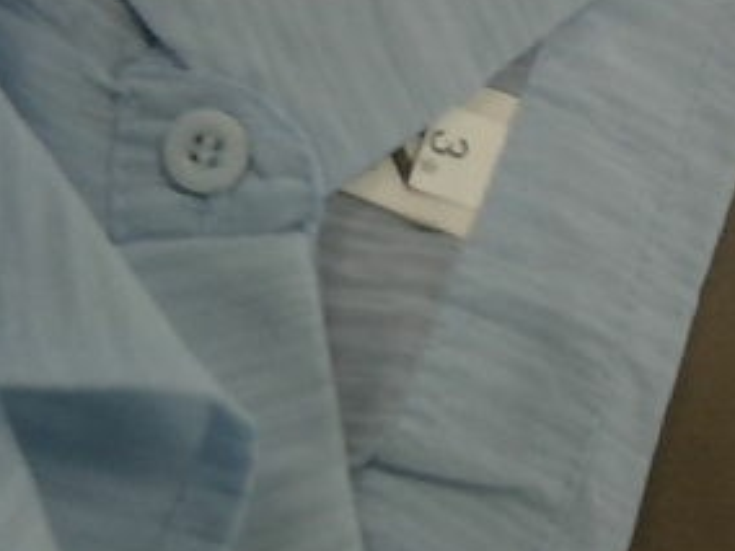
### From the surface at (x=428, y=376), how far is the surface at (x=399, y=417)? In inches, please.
Roughly 0.3 in.

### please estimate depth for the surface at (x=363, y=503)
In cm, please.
Roughly 17.5 cm.

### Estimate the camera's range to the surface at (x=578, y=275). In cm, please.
Roughly 18.6 cm.

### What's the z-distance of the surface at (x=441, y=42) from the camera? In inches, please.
Roughly 7.3 in.

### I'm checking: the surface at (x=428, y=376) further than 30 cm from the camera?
No.

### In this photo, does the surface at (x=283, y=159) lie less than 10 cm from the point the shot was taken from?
No.

